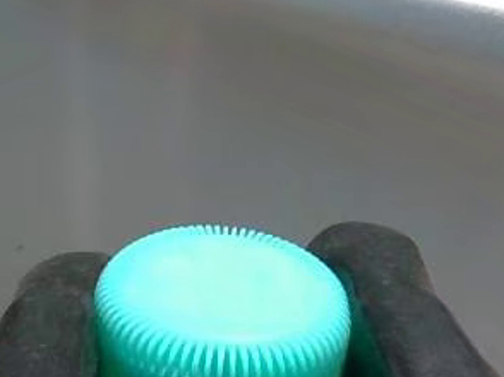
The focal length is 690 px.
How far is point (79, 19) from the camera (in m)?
0.302
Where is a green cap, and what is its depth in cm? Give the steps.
Location: (222, 319)
Edges: (102, 354), (343, 354)
Apparent size = 343 - 102 = 241 px
Real size ≈ 2.5 cm
Distance from the camera = focal length × real size / apparent size = 690 × 2.5 / 241 = 7.2 cm
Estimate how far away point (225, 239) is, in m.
0.087
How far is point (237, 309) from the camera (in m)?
0.074
